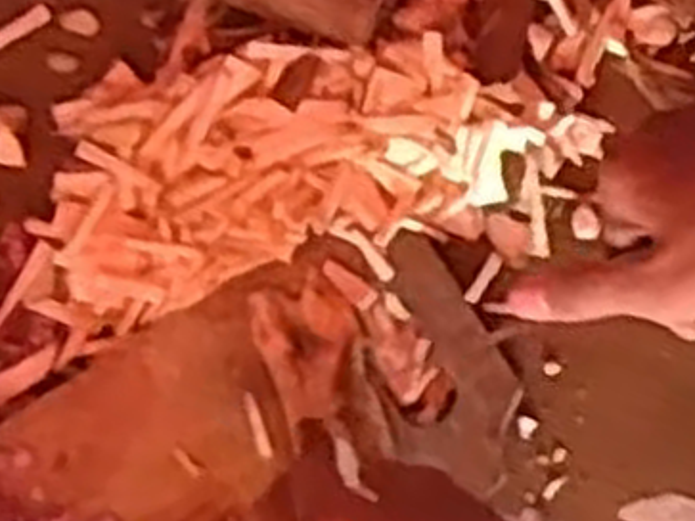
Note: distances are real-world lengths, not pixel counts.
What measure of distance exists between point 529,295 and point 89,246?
21.3 cm

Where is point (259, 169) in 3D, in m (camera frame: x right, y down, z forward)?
(-0.038, -0.039, 0.661)

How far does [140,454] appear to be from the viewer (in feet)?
2.17

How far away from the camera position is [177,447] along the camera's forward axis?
2.158ft

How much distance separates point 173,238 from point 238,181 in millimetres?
37

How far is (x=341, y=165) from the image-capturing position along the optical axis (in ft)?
2.16

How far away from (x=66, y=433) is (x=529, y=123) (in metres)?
0.24

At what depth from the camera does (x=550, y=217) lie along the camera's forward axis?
2.160 feet

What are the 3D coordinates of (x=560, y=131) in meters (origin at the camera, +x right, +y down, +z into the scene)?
(0.092, -0.056, 0.657)

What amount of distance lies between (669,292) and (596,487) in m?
0.16

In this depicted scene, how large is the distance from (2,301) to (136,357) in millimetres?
69

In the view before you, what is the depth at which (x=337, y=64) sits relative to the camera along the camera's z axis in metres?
0.65

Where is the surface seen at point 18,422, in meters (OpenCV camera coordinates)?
(-0.140, 0.068, 0.674)

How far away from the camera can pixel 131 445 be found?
66.2 cm

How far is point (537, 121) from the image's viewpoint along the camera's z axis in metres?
0.66

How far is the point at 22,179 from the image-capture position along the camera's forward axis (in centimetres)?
69.3

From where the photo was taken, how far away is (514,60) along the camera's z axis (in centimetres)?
66.0

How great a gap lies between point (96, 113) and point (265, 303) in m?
0.11
